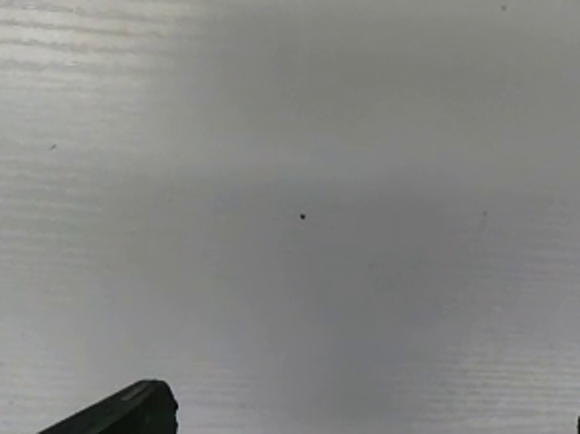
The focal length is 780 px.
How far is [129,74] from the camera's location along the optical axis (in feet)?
0.860

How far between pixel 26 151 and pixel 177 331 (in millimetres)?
75

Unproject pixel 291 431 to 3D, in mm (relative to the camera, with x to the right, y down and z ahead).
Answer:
(1, 80, 289)

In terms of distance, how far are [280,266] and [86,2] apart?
0.335 ft

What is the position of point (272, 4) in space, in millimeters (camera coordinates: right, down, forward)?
(-5, -67, 262)

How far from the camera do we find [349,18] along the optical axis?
0.265 metres

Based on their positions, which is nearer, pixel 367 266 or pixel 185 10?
pixel 185 10

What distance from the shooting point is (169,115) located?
0.265 meters

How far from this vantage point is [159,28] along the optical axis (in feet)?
0.855

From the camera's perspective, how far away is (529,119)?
0.907ft

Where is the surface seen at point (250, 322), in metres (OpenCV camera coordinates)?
(-0.014, 0.038, 0.280)

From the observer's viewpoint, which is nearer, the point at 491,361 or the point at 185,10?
the point at 185,10

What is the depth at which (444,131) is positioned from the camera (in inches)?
10.80

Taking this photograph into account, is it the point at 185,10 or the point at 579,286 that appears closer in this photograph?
the point at 185,10

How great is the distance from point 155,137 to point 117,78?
0.021 m

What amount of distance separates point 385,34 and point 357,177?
4.8 cm

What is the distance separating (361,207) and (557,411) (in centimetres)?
11.8

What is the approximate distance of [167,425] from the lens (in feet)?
0.492

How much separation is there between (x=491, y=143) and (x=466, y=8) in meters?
0.046

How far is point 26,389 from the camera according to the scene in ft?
0.907

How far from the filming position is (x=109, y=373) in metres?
0.278
